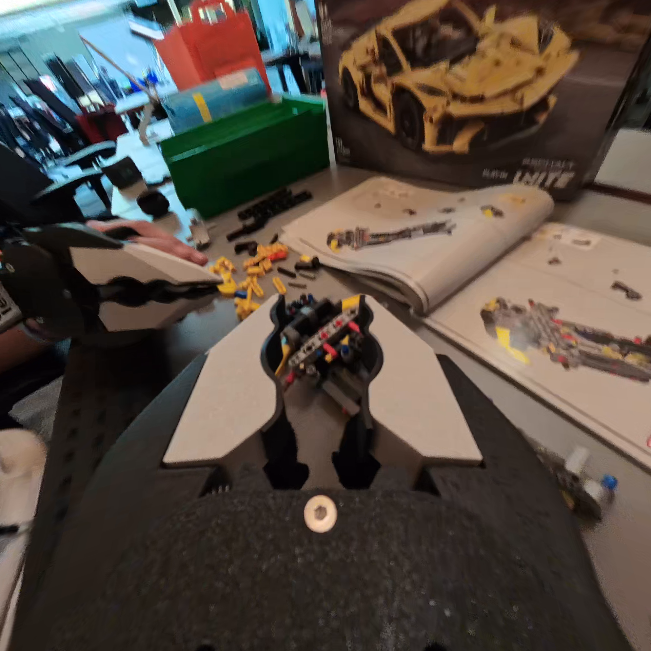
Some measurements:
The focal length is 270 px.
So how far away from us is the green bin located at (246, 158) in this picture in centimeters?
45.5
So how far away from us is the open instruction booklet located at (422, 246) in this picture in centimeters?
25.7
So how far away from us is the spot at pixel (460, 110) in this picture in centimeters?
32.9
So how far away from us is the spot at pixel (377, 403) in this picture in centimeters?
7.5
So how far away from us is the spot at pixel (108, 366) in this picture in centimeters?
26.4
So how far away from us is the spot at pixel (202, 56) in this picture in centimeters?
102.0
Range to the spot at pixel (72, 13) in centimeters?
413.1
